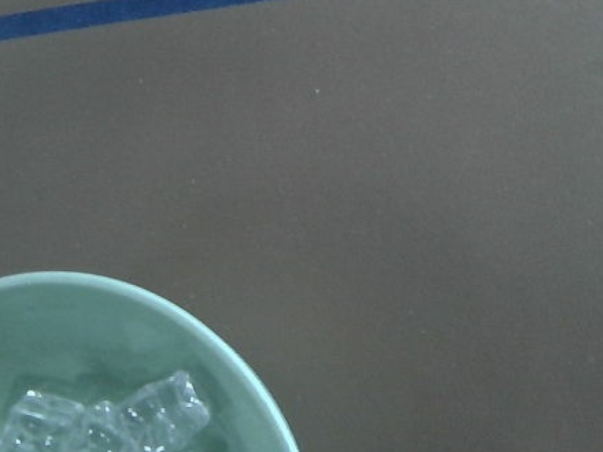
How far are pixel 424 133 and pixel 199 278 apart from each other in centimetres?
8.7

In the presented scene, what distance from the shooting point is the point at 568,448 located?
0.612 feet

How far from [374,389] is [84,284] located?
0.093m

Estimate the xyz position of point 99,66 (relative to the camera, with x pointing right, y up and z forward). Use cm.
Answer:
(-7.3, 5.8, 22.6)

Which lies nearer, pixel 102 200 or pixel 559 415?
pixel 559 415

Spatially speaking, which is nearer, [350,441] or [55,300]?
[55,300]

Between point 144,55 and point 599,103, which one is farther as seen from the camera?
point 144,55

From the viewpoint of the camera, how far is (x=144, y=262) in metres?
0.214

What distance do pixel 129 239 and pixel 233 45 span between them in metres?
0.076

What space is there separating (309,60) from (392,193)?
54mm

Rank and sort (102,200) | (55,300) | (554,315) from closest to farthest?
(55,300) → (554,315) → (102,200)

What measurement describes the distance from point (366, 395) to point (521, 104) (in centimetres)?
10.3

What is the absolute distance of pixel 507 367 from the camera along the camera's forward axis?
19.2cm

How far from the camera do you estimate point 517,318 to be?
0.634 feet

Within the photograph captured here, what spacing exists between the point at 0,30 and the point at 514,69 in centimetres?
18.7

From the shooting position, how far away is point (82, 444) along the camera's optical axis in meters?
0.196

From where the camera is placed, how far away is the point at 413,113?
0.676 ft

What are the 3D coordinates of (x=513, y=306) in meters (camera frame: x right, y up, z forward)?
(0.064, -0.024, 0.194)

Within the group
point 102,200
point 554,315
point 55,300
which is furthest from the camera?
point 102,200

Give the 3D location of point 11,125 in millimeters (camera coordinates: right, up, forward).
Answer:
(-107, 37, 229)

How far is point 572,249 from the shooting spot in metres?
0.193

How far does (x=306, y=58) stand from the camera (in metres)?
0.214

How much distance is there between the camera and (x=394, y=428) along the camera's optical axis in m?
0.195
